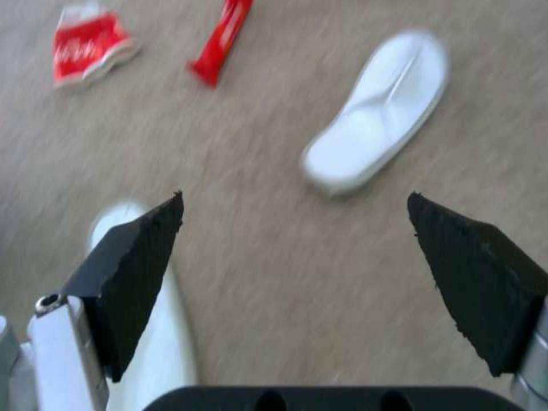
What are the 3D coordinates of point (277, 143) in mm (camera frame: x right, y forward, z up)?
(3, 366, 62)

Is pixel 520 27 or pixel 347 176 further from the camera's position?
pixel 520 27

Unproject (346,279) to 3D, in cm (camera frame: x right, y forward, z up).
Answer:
(7.0, 26.9, -5.5)

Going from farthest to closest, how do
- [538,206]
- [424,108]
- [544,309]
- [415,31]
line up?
1. [415,31]
2. [424,108]
3. [538,206]
4. [544,309]

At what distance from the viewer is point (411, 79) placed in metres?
0.346

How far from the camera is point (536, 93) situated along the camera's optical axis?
335 millimetres

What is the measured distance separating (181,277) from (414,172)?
276 mm

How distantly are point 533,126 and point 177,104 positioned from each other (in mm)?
477

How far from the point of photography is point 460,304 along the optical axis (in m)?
0.093

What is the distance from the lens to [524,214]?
269 millimetres

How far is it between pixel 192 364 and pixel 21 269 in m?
0.259

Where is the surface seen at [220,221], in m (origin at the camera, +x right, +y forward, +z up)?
(-0.065, 0.324, -0.015)

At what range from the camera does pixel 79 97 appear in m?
0.497

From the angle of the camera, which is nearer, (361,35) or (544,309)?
(544,309)

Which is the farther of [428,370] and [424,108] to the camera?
[424,108]

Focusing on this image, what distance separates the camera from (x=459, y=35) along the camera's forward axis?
406 millimetres

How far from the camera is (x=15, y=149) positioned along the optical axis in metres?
0.454

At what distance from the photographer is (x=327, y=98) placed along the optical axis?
390 mm

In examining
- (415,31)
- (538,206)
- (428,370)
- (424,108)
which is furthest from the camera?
(415,31)

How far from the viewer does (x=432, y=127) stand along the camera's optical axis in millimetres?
337

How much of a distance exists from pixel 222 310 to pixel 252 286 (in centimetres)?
3.5

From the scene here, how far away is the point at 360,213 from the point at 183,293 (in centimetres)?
20.1

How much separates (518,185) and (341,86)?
0.742ft
